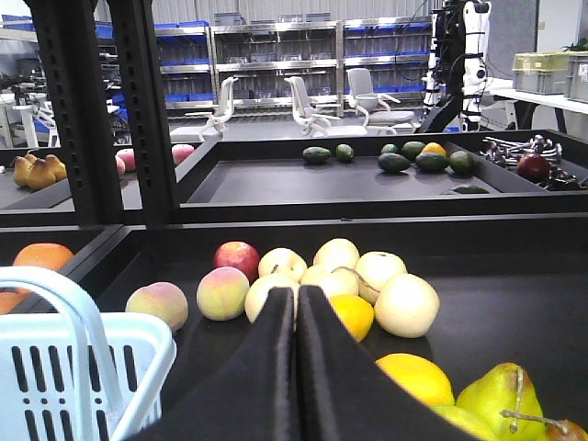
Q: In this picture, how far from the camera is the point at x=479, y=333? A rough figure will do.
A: That's 24 inches.
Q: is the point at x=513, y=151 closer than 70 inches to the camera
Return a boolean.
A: True
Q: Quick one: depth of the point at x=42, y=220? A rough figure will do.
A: The point at x=42, y=220 sits about 38 inches away.
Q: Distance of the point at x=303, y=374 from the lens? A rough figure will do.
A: Estimated at 4 inches.
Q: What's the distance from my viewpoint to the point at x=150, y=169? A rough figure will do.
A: The camera is 32 inches from the point at x=150, y=169.
